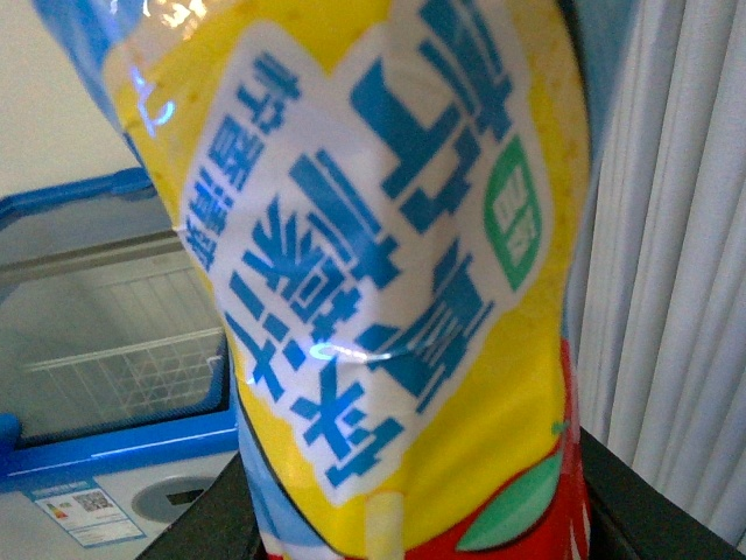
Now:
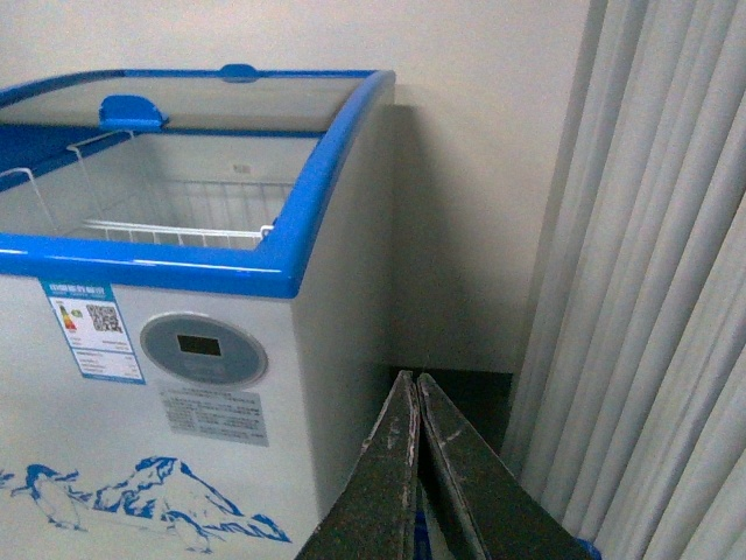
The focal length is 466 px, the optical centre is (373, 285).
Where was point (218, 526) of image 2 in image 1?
out of view
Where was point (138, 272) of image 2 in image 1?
[115, 461]
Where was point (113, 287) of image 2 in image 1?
[95, 478]
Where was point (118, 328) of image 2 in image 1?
[108, 504]
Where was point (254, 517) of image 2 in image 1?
out of view
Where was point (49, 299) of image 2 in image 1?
[35, 502]
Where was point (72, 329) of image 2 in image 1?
[64, 517]
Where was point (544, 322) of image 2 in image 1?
hidden
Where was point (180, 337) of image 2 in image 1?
[168, 496]
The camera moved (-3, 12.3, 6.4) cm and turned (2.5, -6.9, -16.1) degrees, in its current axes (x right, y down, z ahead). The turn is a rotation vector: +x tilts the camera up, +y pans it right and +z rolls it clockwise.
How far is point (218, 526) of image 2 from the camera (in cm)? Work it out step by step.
Match in image 1: out of view, so can't triangulate
Estimated depth: about 54.4 cm
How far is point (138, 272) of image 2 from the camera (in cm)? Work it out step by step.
Match in image 1: (115, 461)
Lens distortion: small
Corrected for the turn = (115, 461) rotated by (-2.5, 6.9, 16.1) degrees = (142, 405)
Disparity in y = 405 - 272 = 133 px
Pixels from centre = 405 - 285 = 120 px
Depth = (focal length * move down - pixels from centre * move ahead) / disparity = (466 * 12.3 - 120 * 6.4) / 133 = (5731.8 - 768) / 133 = 4963.8 / 133 = 37.3 cm
